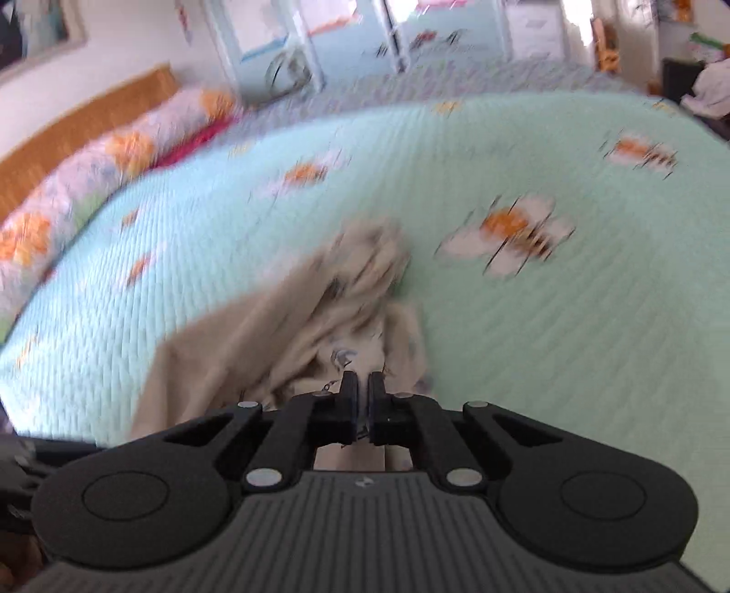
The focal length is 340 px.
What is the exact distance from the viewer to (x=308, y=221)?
1.398ft

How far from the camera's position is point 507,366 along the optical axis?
0.21 m

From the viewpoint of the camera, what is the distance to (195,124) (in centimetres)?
124.3

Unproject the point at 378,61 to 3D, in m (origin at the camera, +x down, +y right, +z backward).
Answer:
(-1.655, 0.080, -1.971)

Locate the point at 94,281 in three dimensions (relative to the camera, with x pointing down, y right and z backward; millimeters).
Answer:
(-35, -562, -538)

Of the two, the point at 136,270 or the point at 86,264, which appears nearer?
the point at 136,270

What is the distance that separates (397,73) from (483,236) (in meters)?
1.32

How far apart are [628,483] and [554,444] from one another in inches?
0.80

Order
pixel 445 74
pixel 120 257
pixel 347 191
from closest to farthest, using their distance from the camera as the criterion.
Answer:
pixel 347 191 < pixel 120 257 < pixel 445 74

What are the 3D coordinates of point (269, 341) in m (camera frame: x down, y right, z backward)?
(0.025, -0.055, -0.187)

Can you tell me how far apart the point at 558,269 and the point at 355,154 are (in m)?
0.43

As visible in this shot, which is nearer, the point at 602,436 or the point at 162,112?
the point at 602,436

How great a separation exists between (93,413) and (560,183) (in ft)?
1.98

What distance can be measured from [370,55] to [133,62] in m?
1.59

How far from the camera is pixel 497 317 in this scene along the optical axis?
24.0 cm

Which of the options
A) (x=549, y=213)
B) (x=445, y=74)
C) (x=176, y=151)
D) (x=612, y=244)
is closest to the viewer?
(x=612, y=244)

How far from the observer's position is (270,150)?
2.491 feet

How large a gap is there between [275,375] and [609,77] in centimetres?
133.5

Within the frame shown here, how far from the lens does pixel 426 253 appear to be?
12.37 inches

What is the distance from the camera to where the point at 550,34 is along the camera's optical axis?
1.49m

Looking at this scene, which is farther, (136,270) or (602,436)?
(136,270)

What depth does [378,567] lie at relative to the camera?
1.46 inches

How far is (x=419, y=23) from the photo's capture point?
1695 millimetres
